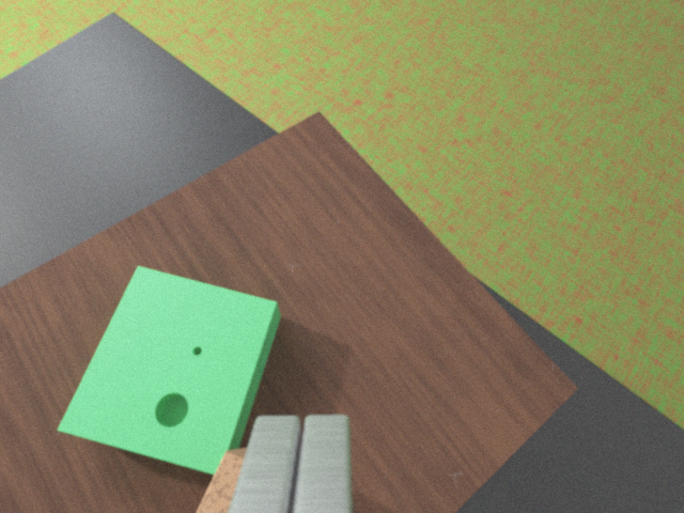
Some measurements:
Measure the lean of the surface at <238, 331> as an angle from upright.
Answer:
About 90 deg.
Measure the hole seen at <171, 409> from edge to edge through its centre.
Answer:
About 2.1 cm.
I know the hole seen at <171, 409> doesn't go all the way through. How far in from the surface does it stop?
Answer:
About 1.4 cm.
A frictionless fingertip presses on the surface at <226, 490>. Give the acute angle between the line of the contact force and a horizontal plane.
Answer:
About 90 deg.
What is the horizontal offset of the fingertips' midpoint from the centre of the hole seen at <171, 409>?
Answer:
About 9.2 cm.
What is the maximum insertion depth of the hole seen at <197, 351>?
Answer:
About 0.6 cm.
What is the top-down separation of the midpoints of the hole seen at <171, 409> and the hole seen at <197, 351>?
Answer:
About 3.9 cm.
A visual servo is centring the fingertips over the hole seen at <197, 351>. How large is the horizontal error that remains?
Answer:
About 9.7 cm.
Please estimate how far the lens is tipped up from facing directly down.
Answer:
About 24 deg.
